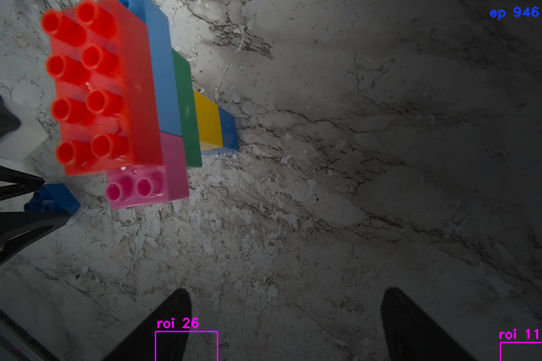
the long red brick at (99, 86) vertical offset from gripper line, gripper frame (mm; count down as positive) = -76
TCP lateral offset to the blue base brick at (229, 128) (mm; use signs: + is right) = -47
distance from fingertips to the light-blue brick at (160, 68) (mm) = 118
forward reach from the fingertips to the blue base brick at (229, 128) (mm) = 137
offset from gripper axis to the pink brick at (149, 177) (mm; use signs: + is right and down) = -60, -39
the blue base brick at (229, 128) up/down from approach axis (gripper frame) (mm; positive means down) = -29
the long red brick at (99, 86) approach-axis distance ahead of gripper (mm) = 32
